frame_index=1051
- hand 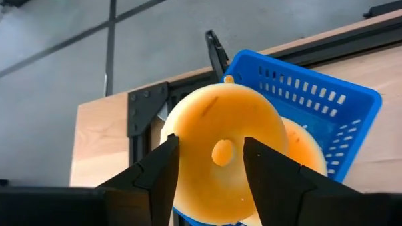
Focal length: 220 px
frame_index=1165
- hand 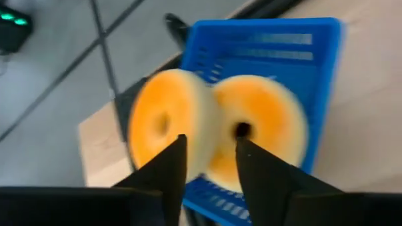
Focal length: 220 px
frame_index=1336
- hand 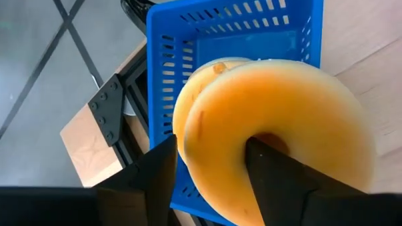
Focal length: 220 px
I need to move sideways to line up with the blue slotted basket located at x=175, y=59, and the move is 23 mm left.
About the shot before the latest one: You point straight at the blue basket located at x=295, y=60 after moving 82 mm right and 30 mm up.
